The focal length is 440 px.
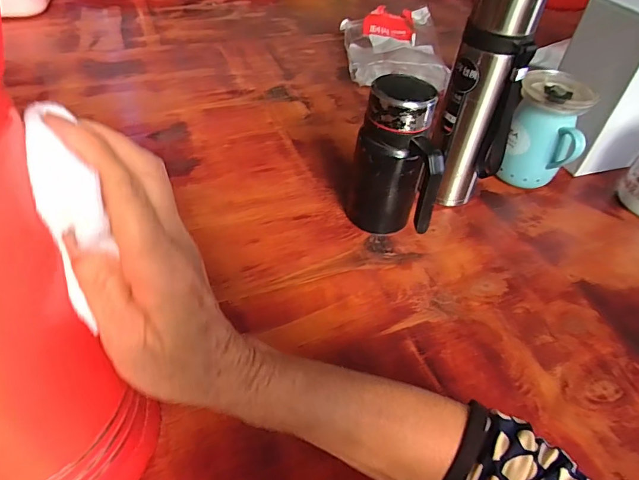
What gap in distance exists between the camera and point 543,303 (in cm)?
44.0

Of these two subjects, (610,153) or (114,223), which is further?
(610,153)

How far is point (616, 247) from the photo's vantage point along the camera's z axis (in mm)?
506

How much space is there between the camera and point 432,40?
2.720 feet

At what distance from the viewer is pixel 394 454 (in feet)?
0.811

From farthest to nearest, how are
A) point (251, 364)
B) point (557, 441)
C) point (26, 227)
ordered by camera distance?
point (557, 441), point (251, 364), point (26, 227)

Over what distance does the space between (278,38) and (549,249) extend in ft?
2.094

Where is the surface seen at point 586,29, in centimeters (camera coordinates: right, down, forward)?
(32.8, -25.9, 54.3)

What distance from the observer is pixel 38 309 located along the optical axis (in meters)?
0.196

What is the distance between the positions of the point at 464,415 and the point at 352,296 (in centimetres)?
18.1

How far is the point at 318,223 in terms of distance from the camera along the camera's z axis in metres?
0.494

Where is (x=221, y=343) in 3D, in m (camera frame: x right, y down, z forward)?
(-0.047, 0.049, 0.212)

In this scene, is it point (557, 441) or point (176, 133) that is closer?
point (557, 441)

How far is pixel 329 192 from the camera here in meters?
0.531

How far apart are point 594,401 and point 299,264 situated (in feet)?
0.936

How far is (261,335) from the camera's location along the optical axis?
15.07 inches

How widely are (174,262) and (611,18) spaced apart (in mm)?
578

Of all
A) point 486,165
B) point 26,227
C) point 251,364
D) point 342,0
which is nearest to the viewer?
point 26,227

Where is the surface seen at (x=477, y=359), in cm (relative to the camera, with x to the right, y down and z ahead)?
(13.8, 10.5, 38.6)

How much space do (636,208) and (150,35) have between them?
2.860ft

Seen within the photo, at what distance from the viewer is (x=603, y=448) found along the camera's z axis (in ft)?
1.128

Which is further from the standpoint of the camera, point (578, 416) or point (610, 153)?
point (610, 153)

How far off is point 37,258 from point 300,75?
64.0 centimetres
